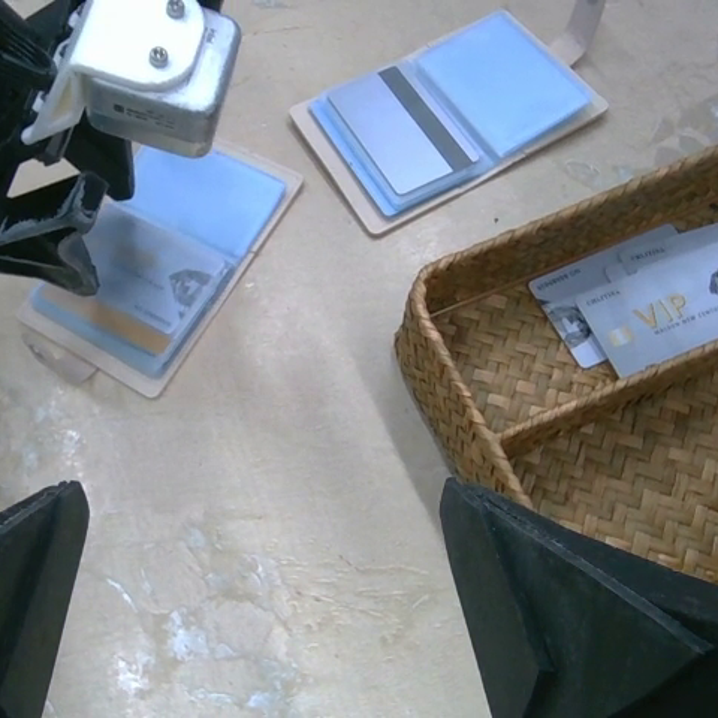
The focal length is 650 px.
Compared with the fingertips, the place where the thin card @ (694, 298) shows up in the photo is higher.
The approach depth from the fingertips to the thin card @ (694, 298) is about 17.5 centimetres.
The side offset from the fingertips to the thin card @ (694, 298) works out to 21.7 centimetres right.
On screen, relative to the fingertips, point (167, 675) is lower.
